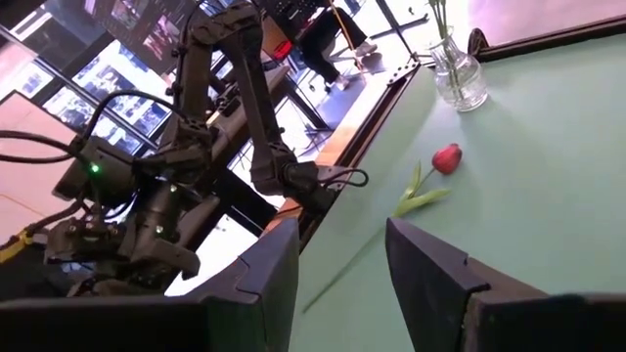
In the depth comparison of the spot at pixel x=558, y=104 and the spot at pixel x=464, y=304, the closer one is the spot at pixel x=464, y=304.
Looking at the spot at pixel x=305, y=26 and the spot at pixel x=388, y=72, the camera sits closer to the spot at pixel x=388, y=72.
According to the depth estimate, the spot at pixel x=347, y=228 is 52cm from the camera.
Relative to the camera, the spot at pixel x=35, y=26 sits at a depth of 256cm.
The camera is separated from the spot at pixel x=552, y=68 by 47cm.
